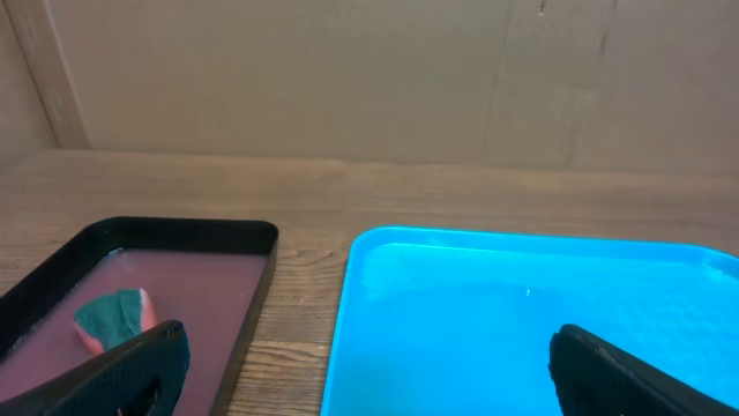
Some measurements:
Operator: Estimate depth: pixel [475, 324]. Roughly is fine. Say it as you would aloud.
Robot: thirteen inches
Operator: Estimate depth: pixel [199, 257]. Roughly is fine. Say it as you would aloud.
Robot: fifteen inches
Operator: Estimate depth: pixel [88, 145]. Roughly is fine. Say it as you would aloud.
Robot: twenty-five inches
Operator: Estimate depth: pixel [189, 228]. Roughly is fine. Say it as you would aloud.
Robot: fifteen inches
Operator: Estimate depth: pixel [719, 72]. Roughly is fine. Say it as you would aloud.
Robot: twenty-one inches
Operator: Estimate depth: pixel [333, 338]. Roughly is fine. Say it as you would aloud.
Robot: twelve inches
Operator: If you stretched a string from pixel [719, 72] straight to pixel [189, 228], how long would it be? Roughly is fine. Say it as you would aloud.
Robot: twenty-nine inches
